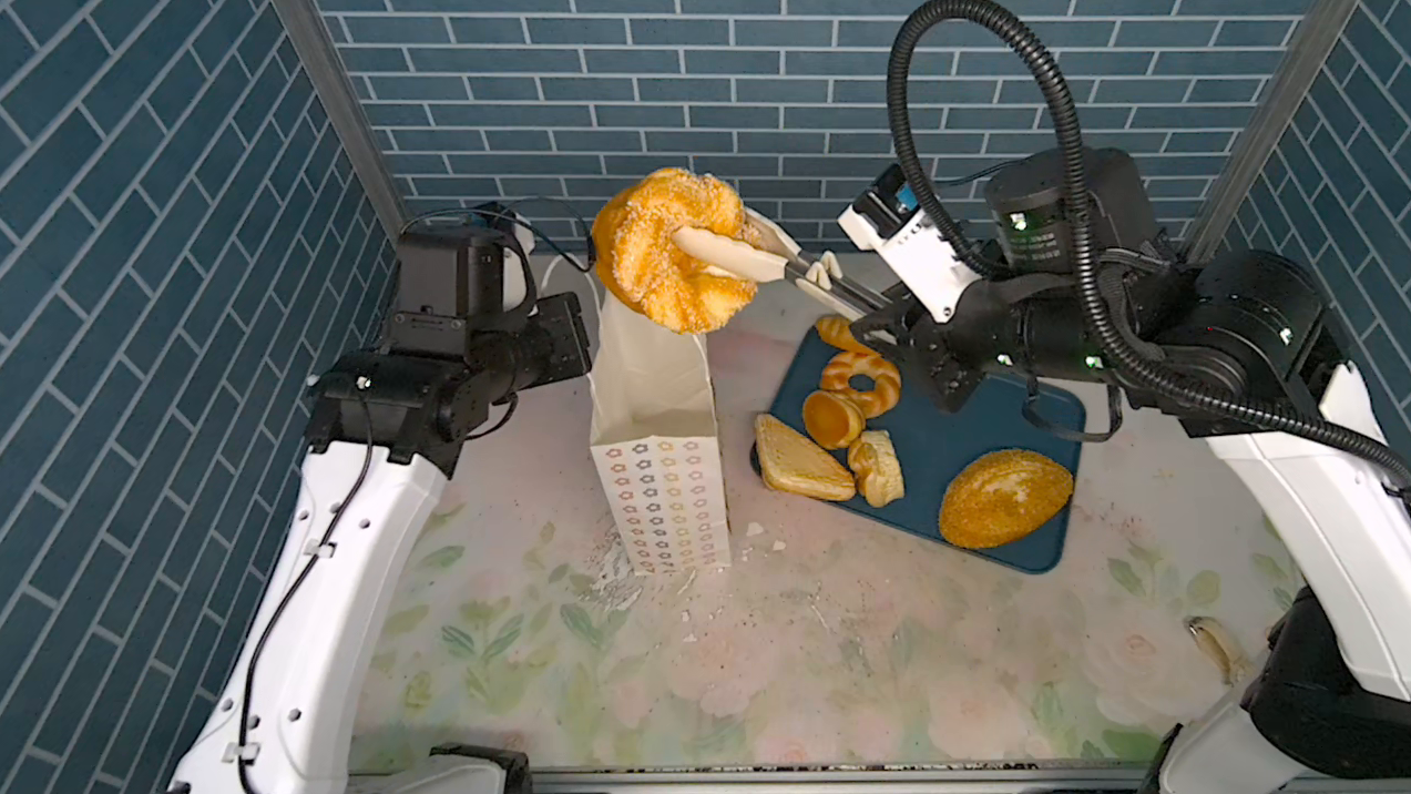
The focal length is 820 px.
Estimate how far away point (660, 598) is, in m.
0.905
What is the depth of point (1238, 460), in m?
0.394
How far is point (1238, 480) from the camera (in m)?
0.413
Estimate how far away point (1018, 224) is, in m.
0.407
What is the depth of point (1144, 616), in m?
0.898
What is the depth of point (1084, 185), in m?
0.377
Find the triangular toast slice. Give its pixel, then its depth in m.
(789, 462), 0.948 m
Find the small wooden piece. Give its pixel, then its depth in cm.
(1204, 630), 86.1 cm
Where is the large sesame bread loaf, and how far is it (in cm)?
(995, 498), 92.0 cm
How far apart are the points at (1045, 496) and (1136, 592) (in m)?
0.142
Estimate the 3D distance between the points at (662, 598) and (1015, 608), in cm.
39.1
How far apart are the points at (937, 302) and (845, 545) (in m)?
0.527
